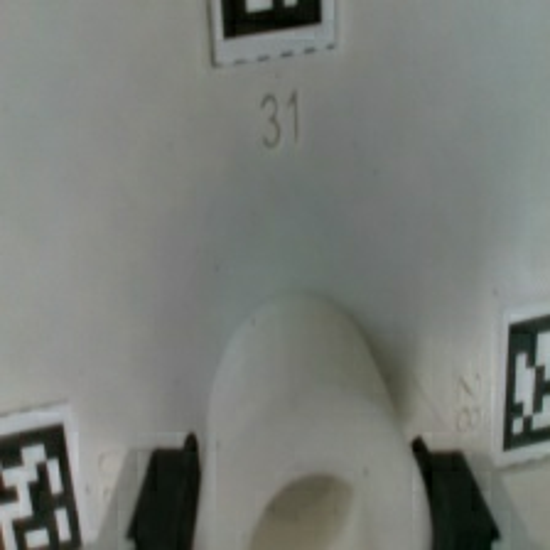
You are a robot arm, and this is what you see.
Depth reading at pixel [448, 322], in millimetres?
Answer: about 94 millimeters
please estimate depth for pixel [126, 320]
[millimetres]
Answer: about 88 millimeters
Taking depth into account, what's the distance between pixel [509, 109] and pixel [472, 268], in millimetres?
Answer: about 31 millimeters
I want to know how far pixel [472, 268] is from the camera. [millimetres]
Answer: about 92 millimeters
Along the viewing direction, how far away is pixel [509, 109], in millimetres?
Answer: about 103 millimeters
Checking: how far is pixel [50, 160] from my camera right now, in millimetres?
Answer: about 81 millimeters
